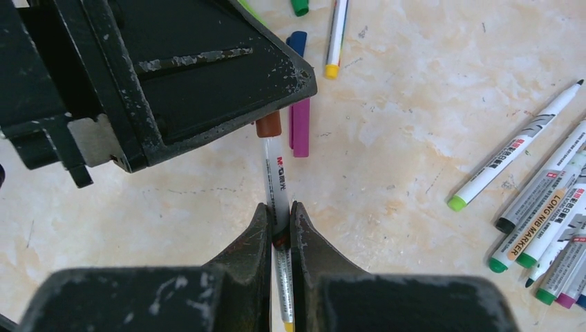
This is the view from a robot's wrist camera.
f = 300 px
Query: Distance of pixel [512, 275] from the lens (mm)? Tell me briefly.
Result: 215 millimetres or so.
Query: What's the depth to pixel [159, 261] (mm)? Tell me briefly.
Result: 216 millimetres, roughly.
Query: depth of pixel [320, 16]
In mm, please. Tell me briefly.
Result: It's about 222 millimetres away.
